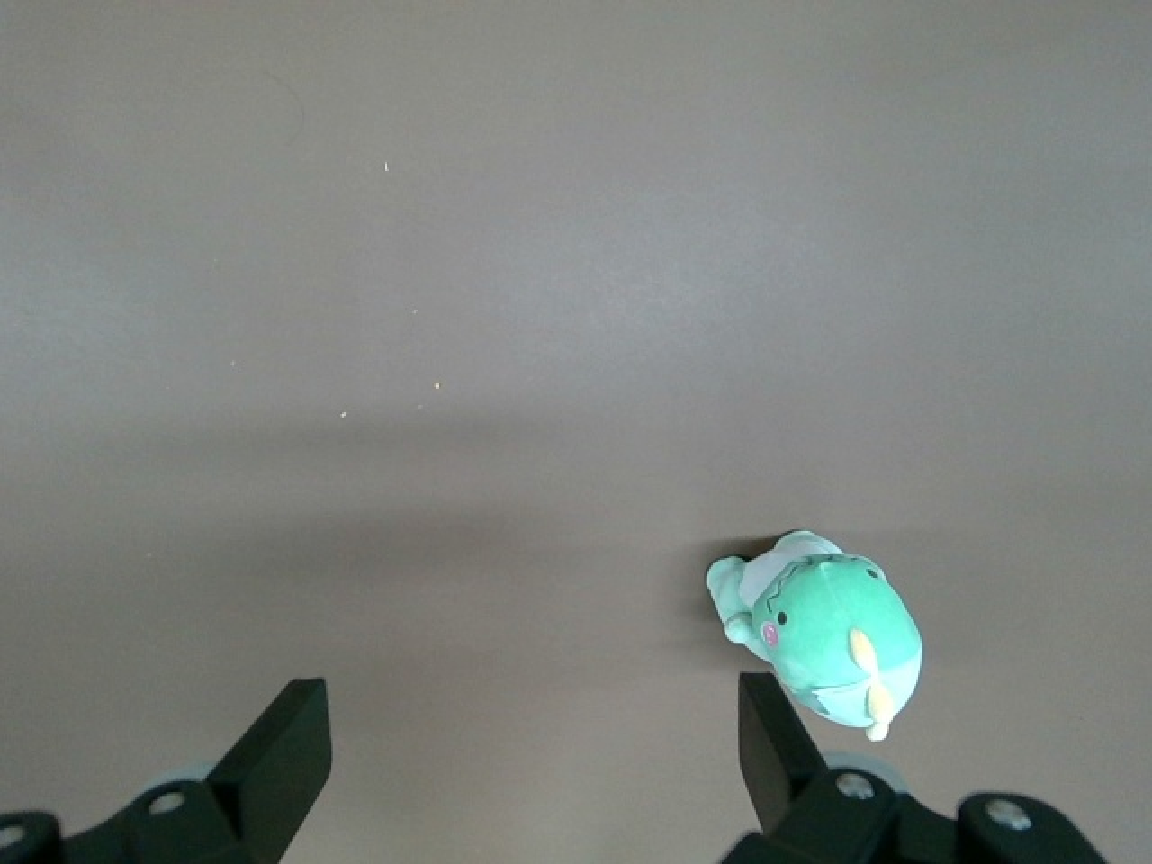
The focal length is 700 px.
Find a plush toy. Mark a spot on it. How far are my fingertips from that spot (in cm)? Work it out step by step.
Where the fingertips would meet: pixel (534, 688), depth: about 16.4 cm
Plush toy: pixel (810, 607), depth: about 44.8 cm
Forward = object depth - fingertip depth = 44.8 - 16.4 = 28.4 cm
Right of the fingertips: about 16.0 cm
Down from the fingertips: about 5.2 cm
Straight-line distance = sqrt(forward^2 + right^2 + down^2) = sqrt(28.4^2 + 16.0^2 + 5.2^2) = 33.0 cm
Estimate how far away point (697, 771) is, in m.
0.640
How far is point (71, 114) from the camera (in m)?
0.537
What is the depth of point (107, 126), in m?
0.540
